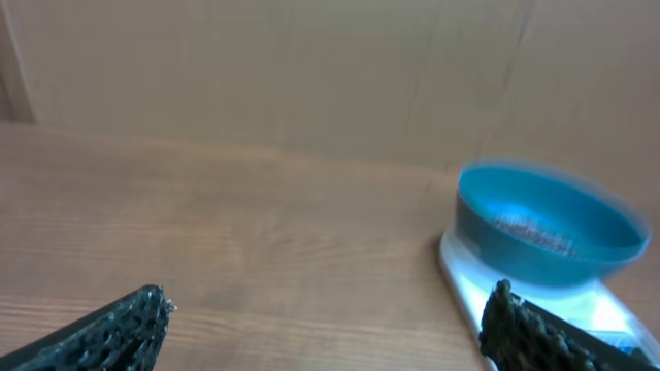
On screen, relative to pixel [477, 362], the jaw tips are higher.
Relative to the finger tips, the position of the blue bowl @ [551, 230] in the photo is higher.
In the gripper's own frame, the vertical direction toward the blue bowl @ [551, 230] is down.
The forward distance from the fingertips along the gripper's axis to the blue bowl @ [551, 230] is 25.7 cm.
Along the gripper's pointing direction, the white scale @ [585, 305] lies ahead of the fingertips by 16.8 cm.
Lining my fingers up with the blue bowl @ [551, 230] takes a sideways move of 25.8 cm right.
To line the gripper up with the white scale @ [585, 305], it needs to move 24.6 cm right.
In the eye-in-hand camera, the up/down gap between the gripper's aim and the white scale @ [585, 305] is 17.3 cm down.
